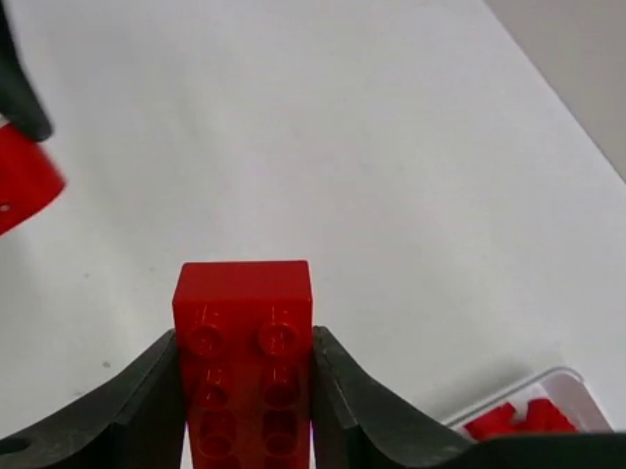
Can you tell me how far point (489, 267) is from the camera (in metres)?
0.47

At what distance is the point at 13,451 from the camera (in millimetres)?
66

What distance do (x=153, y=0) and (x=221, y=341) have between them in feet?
1.62

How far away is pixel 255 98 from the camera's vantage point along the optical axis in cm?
50.1

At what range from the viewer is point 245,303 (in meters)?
0.12

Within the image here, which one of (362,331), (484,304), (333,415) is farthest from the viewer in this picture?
(484,304)

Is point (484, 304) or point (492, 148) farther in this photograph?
point (492, 148)

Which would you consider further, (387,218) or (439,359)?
(387,218)

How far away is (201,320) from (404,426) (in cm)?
5.8

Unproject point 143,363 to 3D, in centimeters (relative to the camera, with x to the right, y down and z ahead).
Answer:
(-3.5, 2.7, 11.1)

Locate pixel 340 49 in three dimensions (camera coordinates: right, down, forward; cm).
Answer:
(2.5, -17.8, 54.6)

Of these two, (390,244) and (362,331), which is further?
(390,244)

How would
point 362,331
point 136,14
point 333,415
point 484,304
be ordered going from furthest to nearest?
point 136,14
point 484,304
point 362,331
point 333,415

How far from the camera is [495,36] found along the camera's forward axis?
59.4 cm

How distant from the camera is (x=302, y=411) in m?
0.14

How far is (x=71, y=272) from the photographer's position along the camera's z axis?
15.62 inches

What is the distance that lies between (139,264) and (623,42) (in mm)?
439

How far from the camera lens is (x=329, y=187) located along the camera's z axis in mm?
474

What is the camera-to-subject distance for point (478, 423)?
14.73 inches

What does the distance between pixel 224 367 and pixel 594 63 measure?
1.674 feet

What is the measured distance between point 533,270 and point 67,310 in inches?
14.69

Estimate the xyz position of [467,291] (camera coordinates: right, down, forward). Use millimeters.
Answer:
(124, 46, 454)

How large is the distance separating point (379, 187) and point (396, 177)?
1.9cm
